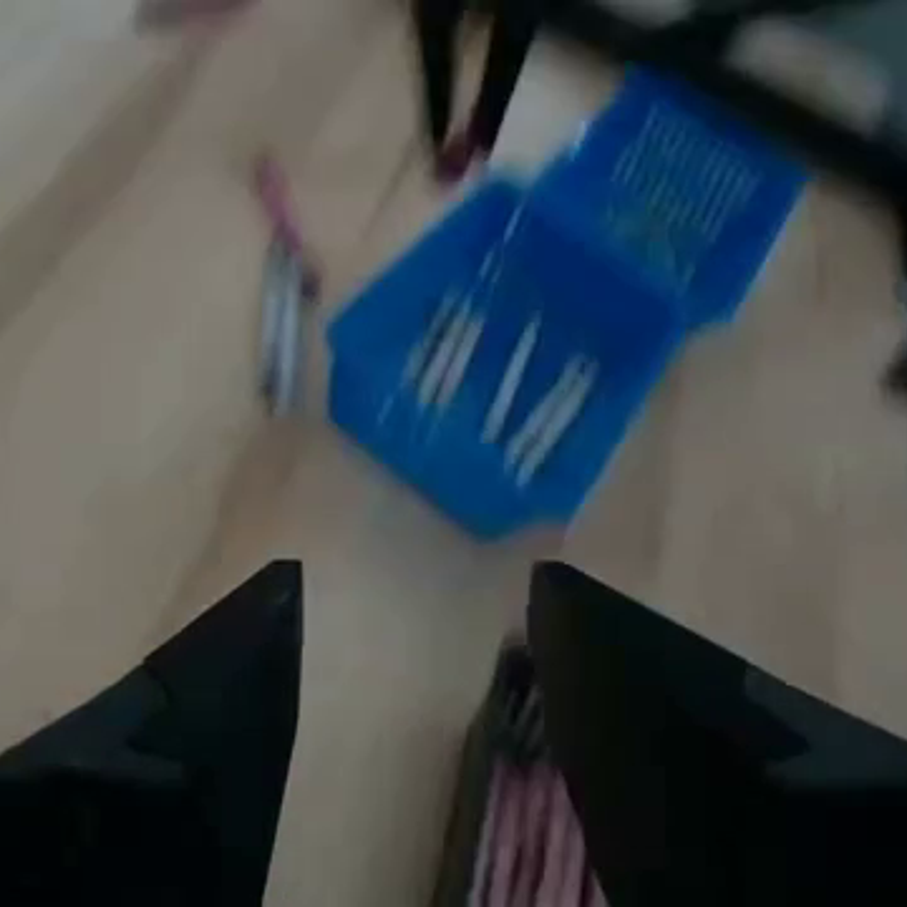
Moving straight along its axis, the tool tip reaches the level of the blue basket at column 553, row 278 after 0.31 meters.
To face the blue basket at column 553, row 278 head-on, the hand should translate 0.09 meters to the right and 0.00 meters up.
